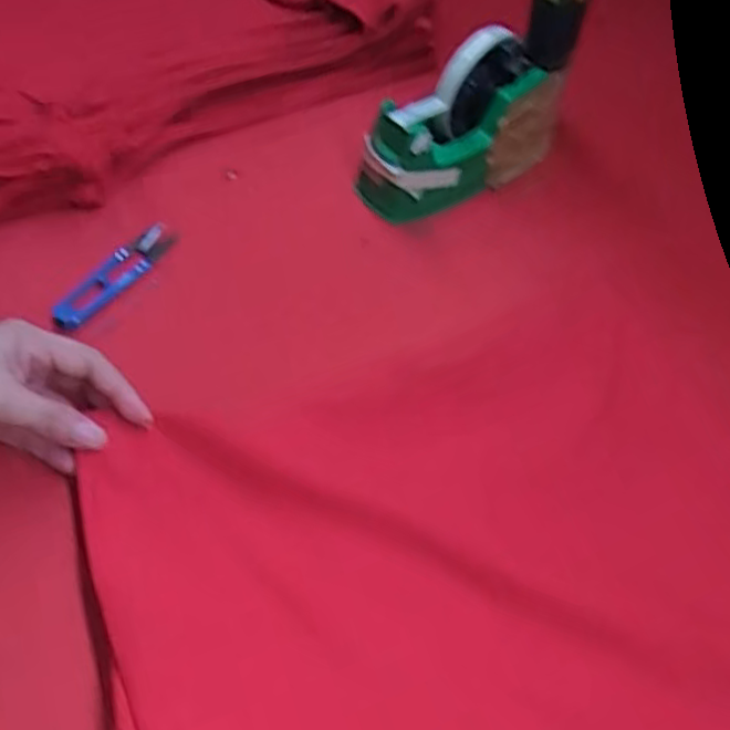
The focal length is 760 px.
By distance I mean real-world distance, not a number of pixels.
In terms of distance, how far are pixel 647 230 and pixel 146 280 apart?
354 mm

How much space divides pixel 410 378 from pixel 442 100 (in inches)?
8.03

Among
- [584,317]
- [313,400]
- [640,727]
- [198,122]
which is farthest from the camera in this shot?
[198,122]

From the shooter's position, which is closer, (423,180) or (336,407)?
(336,407)

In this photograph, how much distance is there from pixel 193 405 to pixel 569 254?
10.76 inches

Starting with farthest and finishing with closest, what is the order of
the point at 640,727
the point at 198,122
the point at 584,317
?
the point at 198,122, the point at 584,317, the point at 640,727

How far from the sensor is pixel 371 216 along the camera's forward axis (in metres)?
0.543

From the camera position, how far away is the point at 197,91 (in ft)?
1.895

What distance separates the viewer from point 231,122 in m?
0.582

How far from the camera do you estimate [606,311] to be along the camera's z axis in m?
0.502

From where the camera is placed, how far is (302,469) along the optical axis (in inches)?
16.40

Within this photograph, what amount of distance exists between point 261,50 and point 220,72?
0.038m

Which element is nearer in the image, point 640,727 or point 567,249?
point 640,727

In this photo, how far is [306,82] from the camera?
0.610 m

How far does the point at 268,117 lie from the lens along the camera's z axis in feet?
1.961

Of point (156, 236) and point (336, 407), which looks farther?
point (156, 236)

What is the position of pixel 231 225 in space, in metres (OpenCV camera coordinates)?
(-0.092, -0.097, 0.527)

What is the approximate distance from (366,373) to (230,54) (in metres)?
0.297

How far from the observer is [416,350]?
0.473 meters

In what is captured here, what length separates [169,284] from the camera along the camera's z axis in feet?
1.611

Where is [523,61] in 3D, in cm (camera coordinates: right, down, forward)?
(11.9, -22.8, 57.4)

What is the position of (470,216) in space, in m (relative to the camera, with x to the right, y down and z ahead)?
(0.077, -0.108, 0.553)

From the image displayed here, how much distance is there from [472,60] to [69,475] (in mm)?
364
